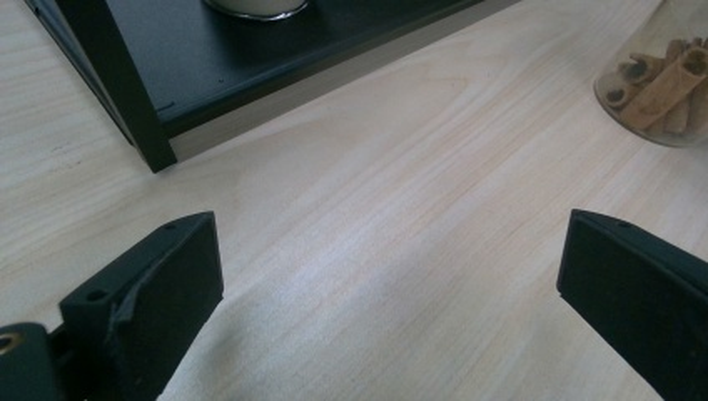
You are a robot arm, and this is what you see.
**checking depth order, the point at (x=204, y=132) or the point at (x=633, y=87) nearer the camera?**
The point at (x=204, y=132)

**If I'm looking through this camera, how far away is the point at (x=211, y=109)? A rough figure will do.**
14 cm

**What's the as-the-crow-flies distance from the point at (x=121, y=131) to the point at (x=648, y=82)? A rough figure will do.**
25 cm

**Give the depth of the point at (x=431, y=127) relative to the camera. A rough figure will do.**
17 cm

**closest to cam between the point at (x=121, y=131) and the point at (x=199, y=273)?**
The point at (x=199, y=273)

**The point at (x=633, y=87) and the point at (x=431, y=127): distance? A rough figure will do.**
11 cm

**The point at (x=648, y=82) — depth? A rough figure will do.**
18 cm

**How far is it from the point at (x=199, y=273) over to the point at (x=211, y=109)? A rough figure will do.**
9 cm

